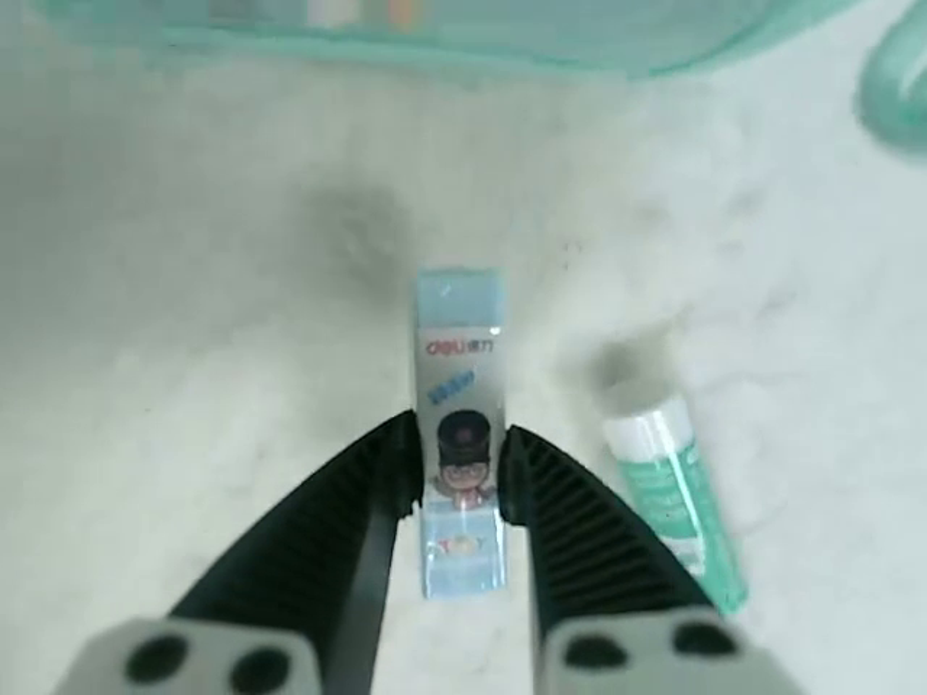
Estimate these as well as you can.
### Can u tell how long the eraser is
Probably 69 millimetres.

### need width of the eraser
It's about 17 millimetres across.

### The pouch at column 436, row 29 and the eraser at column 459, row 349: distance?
Somewhere around 72 millimetres.

